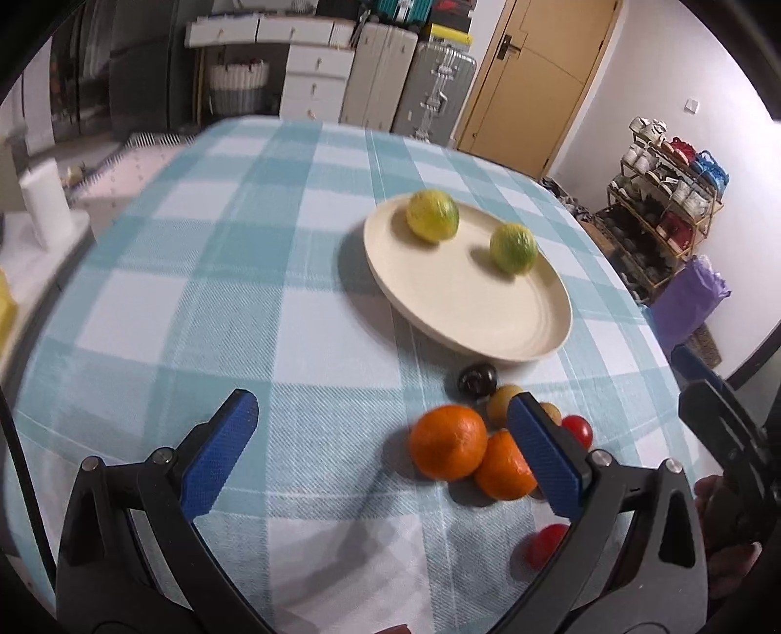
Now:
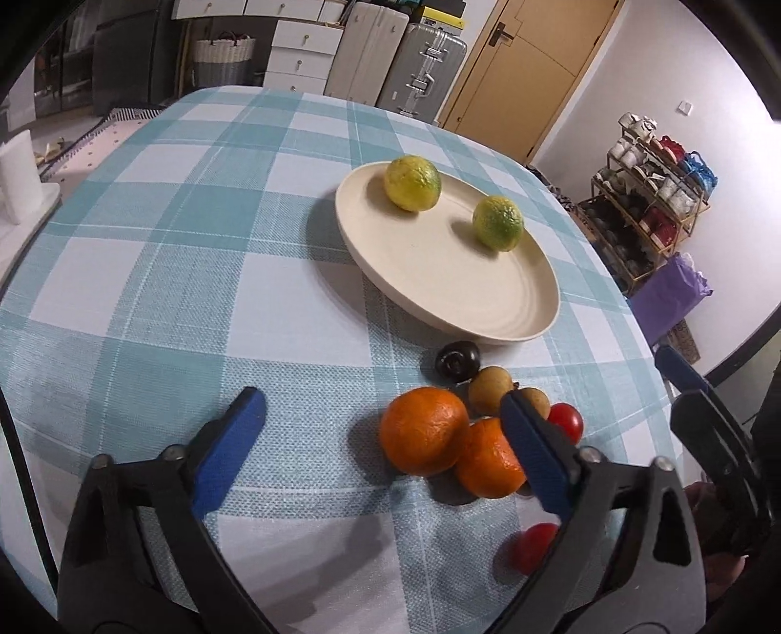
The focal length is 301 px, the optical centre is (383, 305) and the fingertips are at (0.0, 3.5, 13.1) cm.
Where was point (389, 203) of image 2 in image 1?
[412, 235]
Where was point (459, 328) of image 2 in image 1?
[477, 351]
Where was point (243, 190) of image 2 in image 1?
[277, 227]
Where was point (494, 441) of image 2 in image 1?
[508, 449]
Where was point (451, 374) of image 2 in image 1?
[472, 393]
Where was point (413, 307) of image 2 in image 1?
[436, 333]
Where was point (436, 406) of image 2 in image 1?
[457, 420]
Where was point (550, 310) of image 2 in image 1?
[564, 328]
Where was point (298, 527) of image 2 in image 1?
[337, 526]
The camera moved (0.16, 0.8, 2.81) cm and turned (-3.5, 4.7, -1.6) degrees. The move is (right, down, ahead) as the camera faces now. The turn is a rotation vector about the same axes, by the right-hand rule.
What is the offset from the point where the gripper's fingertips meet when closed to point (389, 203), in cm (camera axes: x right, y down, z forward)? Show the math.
Same point in image 1: (412, 235)
Lens distortion: too large to triangulate
Estimated depth: about 31.1 cm
Right of the camera: about 0.7 cm
Down from the camera: about -11.0 cm
Offset = (right, down, depth) - fingertips = (0.7, -11.0, 31.1) - (0.0, 3.5, 13.1) = (0.7, -14.5, 18.0) cm
If I closed now, would that point be between the fingertips? no
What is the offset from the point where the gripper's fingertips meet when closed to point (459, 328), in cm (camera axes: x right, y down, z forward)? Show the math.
Same point in image 1: (477, 351)
Lens distortion: too large to triangulate
Estimated depth: about 19.6 cm
Right of the camera: about 5.1 cm
Down from the camera: about 1.5 cm
Offset = (right, down, depth) - fingertips = (5.1, 1.5, 19.6) - (0.0, 3.5, 13.1) = (5.1, -2.0, 6.5) cm
If I closed now, would that point be between the fingertips? no
